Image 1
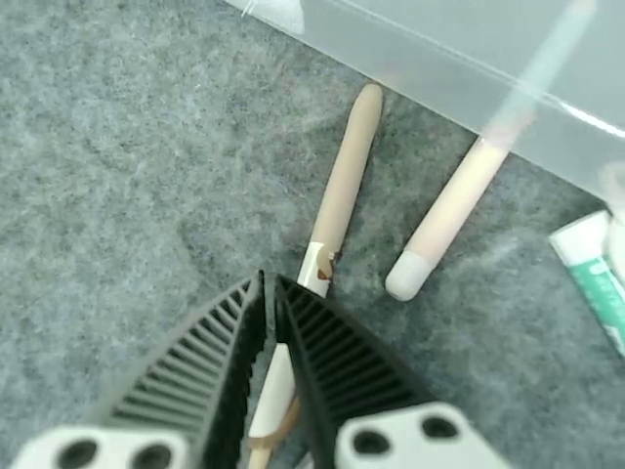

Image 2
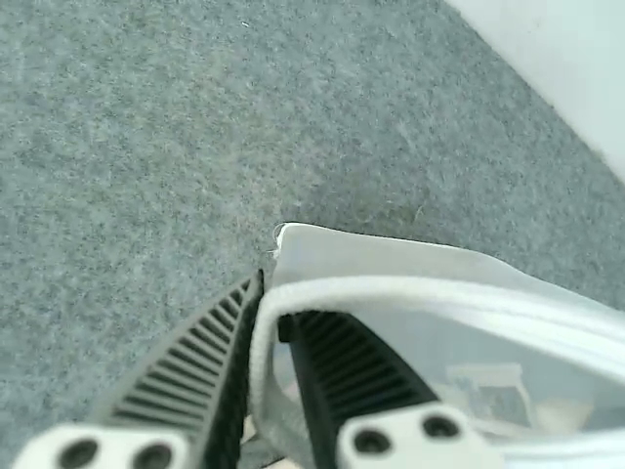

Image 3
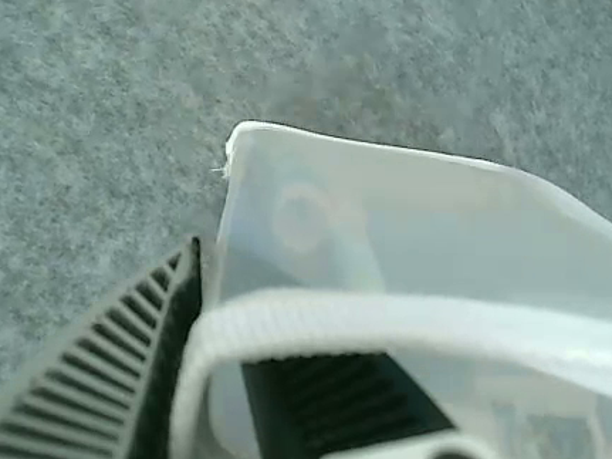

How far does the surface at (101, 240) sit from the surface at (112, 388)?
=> 16.5 centimeters.
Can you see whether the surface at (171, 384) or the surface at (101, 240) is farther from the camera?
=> The surface at (101, 240).
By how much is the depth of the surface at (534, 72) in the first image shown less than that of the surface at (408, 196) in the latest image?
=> 12.9 centimeters.
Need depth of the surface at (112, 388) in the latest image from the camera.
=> 9.3 centimeters.
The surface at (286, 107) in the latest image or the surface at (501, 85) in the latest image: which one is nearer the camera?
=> The surface at (286, 107) in the latest image.
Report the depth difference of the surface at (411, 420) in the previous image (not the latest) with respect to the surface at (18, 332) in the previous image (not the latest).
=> -15.4 centimeters.
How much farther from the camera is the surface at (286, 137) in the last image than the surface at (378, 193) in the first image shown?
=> 11.7 centimeters.
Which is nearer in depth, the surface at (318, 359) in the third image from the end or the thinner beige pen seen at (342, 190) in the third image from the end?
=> The surface at (318, 359) in the third image from the end.
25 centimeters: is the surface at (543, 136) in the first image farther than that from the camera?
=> No.
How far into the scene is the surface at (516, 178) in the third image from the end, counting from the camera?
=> 16.0 centimeters.
